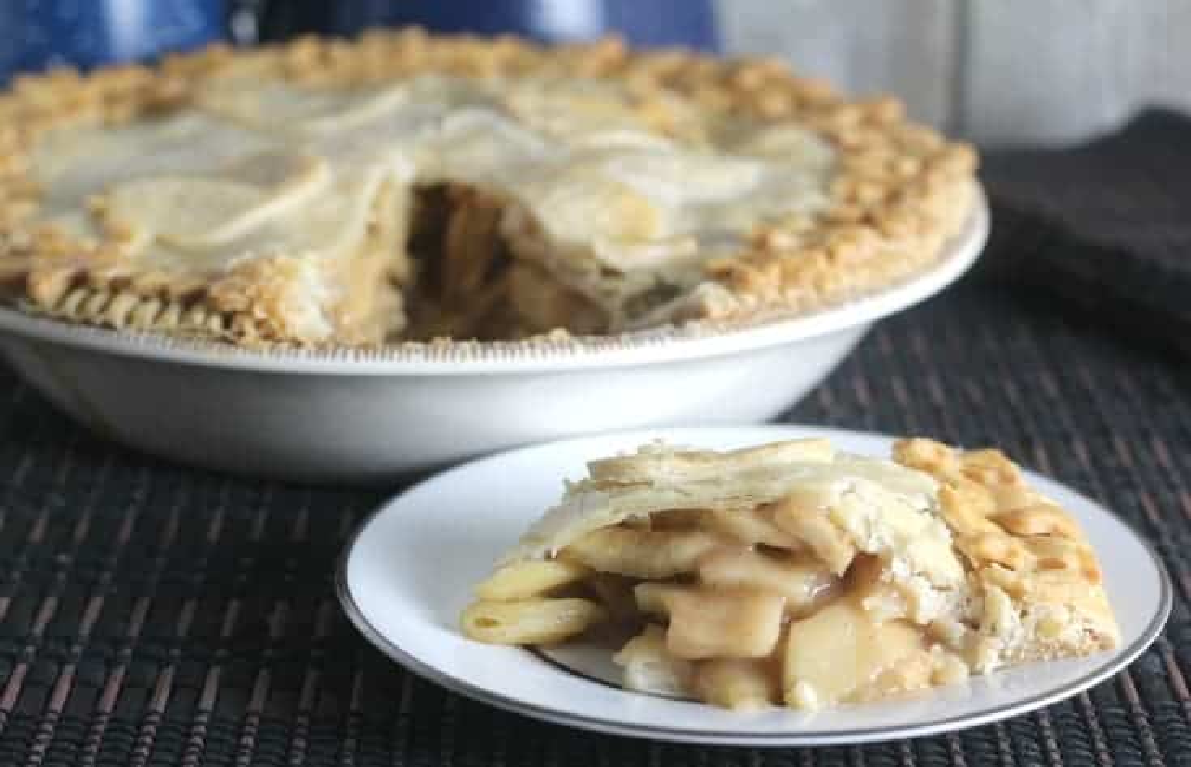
Operator: So how far is the top crust at column 883, row 513 from the golden brown crust at column 1018, row 557? Reply in plain English.
Robot: Approximately 3.5 cm.
Operator: i need the depth for the top crust at column 883, row 513
Reply in plain English.
Robot: That's 62.9 cm.
Operator: How far does the camera sit from the golden brown crust at column 1018, row 557? Reply in plain English.
Robot: The camera is 64.5 cm from the golden brown crust at column 1018, row 557.
